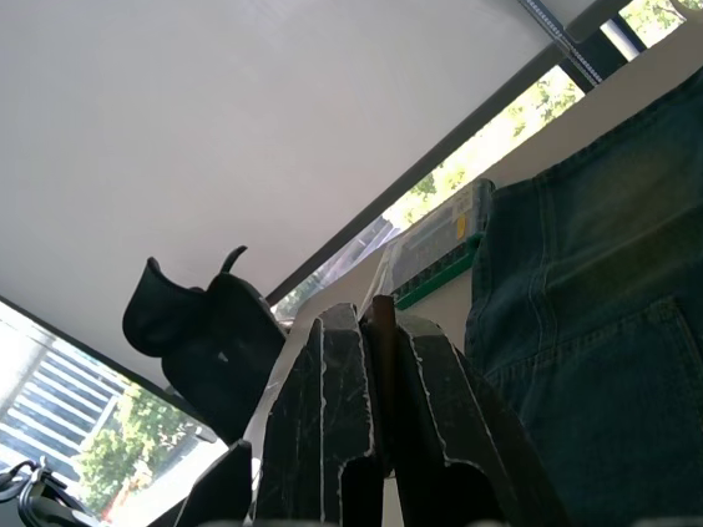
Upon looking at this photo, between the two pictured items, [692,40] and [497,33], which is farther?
[497,33]

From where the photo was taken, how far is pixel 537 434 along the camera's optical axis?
0.299 metres

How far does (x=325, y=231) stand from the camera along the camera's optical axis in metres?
0.938

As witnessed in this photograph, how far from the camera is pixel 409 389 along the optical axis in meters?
0.072

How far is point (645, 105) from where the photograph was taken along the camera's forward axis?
41.9cm

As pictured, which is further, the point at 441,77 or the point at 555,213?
the point at 441,77

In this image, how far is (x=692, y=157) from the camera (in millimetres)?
334

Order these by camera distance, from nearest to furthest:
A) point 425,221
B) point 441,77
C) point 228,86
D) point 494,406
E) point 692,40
point 494,406 < point 692,40 < point 425,221 < point 441,77 < point 228,86

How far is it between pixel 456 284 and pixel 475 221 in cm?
6.9

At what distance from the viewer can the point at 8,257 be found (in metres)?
1.188

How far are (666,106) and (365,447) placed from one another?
437mm

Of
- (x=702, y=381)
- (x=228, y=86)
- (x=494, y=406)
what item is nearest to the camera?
(x=494, y=406)

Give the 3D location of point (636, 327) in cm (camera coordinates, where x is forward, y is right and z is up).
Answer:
(29.0, 16.8, -3.7)

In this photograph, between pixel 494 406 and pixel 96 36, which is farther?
pixel 96 36

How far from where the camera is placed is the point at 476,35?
26.90 inches

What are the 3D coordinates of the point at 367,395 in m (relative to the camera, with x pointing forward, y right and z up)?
(0.067, 0.002, -0.018)

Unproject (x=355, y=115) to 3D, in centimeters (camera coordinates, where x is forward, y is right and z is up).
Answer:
(80.3, 0.7, 24.4)

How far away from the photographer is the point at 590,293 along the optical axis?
33.7 centimetres

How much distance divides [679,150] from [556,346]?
0.167 m

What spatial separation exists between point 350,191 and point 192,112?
323 mm

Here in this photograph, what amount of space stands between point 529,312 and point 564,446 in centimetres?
11.8

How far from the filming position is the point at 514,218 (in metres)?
0.466

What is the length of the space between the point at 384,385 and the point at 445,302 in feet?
1.412
